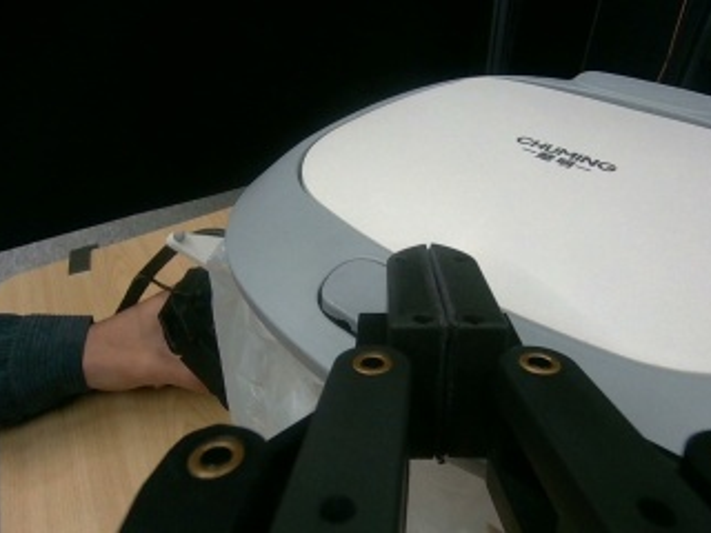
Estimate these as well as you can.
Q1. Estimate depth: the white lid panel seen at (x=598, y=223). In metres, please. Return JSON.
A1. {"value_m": 0.141}

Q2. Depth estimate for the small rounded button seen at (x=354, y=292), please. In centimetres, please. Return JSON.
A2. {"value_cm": 12.5}

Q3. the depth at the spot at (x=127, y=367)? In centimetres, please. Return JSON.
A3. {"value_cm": 35.4}

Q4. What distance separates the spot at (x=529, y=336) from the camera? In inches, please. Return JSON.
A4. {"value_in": 3.7}

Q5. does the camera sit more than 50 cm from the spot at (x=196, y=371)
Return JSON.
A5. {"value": false}

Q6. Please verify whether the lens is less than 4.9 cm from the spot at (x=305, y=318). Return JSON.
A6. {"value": false}

